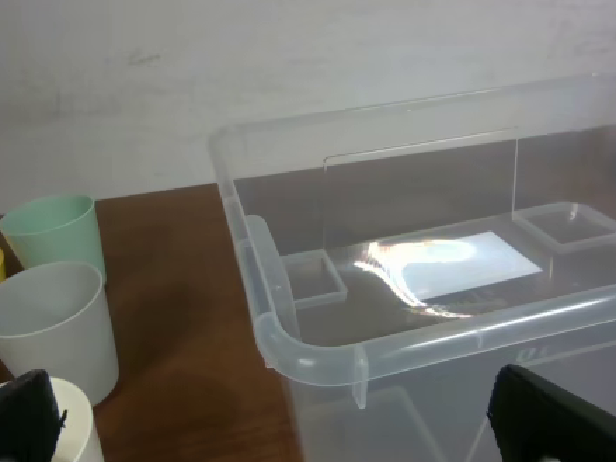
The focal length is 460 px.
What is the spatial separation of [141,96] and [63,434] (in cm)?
44.6

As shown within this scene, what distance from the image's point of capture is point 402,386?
0.628 ft

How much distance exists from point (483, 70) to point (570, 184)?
0.755 feet

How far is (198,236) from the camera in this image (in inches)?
19.61

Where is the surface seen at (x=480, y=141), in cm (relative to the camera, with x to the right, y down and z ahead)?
(16.1, -8.4, 43.7)

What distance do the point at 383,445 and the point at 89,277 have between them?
0.700 ft

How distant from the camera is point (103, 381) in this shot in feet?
0.993

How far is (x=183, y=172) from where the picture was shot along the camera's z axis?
1.993 feet

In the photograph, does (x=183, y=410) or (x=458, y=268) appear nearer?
(x=183, y=410)

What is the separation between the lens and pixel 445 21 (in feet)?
1.946

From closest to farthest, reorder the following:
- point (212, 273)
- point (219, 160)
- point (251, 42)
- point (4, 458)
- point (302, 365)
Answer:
point (4, 458), point (302, 365), point (219, 160), point (212, 273), point (251, 42)

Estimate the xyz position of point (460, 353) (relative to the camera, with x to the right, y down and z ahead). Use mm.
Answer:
(56, 45, 170)

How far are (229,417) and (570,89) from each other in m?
0.413

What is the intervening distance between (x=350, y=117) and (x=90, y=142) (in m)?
0.356

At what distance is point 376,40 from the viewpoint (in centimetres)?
58.4

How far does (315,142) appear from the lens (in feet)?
1.289

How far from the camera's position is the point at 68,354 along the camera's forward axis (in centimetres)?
26.7

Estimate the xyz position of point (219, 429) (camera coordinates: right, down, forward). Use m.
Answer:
(-0.057, 0.127, 0.288)

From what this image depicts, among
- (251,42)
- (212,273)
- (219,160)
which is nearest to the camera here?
(219,160)

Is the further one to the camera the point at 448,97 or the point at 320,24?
the point at 320,24

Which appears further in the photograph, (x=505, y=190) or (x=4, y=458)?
(x=505, y=190)

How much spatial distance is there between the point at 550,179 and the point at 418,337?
38.1 centimetres

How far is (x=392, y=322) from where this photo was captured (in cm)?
35.6
